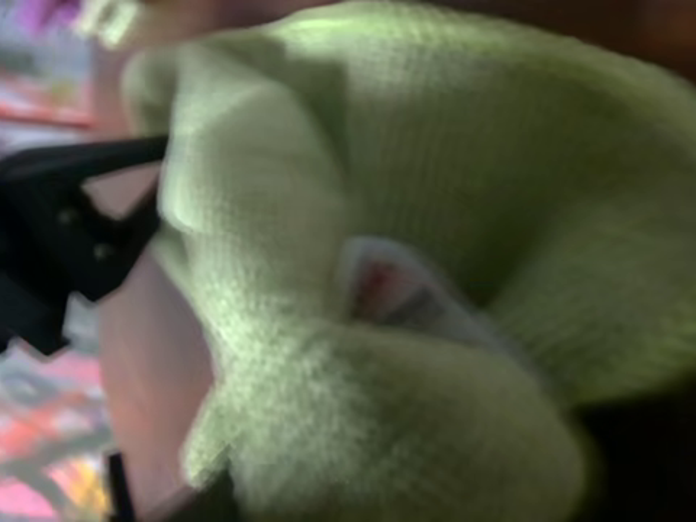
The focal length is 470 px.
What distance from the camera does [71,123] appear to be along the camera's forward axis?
1019 mm

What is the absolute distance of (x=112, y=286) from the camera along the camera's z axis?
223 millimetres

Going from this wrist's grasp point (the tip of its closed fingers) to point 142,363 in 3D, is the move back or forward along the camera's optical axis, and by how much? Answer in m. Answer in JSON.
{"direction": "forward", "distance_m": 0.360}

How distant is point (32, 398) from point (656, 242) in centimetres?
142.5

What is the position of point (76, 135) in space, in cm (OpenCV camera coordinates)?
(-58.1, -26.9, 103.2)

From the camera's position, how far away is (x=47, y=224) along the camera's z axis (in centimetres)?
20.2

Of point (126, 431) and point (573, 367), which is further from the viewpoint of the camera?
point (126, 431)

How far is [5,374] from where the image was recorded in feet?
3.731

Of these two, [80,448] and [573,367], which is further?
[80,448]

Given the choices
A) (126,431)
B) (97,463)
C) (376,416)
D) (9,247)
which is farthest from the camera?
(97,463)

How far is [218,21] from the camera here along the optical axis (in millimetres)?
219

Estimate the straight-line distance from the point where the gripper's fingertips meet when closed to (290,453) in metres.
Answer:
0.041

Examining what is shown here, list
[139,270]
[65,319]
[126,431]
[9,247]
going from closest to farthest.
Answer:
[9,247] < [65,319] < [139,270] < [126,431]

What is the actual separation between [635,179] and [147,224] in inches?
8.34

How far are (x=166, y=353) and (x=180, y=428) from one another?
0.193 ft

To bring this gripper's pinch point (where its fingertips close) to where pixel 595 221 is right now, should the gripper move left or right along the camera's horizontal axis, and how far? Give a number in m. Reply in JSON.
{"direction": "right", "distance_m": 0.033}

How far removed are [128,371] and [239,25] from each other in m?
0.457

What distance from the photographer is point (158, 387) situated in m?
0.387

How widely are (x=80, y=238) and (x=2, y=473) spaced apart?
1.349m

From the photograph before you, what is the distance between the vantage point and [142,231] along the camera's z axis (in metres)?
0.227

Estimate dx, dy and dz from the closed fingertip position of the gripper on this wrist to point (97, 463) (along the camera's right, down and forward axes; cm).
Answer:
(-69.4, 52.5, 123.6)

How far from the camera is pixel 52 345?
198mm

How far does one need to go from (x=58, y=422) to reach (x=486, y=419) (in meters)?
1.455

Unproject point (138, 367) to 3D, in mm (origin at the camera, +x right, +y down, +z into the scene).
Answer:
(-206, 105, 474)

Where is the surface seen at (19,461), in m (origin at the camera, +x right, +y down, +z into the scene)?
(-0.824, 0.505, 1.220)

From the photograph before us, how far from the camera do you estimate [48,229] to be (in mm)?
203

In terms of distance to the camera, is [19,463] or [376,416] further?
[19,463]
